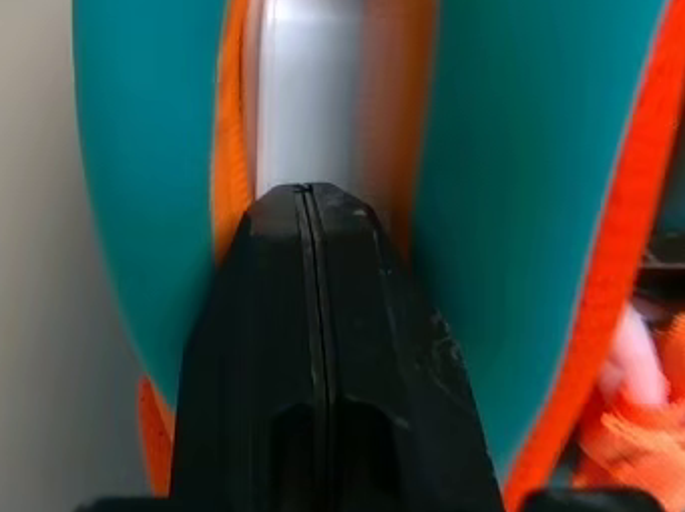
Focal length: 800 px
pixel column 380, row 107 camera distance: 0.11m.
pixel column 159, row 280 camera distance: 0.11m.
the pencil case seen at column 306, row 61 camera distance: 0.11m.
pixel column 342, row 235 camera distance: 0.10m.
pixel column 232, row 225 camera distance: 0.11m.
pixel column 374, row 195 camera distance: 0.11m.
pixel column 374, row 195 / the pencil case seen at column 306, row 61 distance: 0.02m.
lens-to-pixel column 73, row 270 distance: 0.27m.
